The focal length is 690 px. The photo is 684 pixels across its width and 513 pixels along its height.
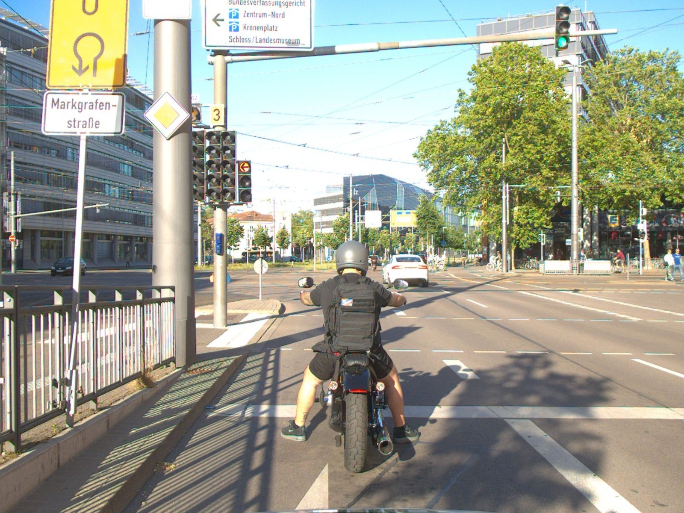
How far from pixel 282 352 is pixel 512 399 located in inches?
166

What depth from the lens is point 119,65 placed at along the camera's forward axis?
5205mm

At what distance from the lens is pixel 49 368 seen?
4684 mm

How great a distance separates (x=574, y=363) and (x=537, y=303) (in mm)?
12006

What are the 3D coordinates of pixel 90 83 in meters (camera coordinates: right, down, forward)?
(-1.88, -1.24, 5.19)

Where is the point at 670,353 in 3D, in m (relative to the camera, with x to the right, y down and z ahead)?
(5.30, 1.49, 11.10)

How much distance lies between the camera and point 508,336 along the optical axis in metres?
12.9

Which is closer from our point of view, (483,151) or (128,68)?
(128,68)

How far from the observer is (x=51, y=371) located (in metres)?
4.80

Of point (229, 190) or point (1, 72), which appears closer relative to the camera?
point (1, 72)

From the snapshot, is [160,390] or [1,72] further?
[160,390]

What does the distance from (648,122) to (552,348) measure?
55.6 m

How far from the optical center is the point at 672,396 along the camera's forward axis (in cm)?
760

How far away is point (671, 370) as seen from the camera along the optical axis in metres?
9.39

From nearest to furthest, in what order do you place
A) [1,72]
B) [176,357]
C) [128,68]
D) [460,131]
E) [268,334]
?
[1,72] → [128,68] → [176,357] → [268,334] → [460,131]

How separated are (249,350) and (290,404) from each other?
12.4ft

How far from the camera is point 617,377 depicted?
891cm

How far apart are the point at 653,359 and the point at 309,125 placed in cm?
1764

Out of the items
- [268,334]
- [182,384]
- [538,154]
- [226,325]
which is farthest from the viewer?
[538,154]

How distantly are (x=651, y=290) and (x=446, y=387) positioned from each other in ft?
77.7

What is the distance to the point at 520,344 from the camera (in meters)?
12.1

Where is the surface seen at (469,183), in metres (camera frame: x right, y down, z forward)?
(12.12, -6.63, 65.40)

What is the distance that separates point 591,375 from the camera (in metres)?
8.95
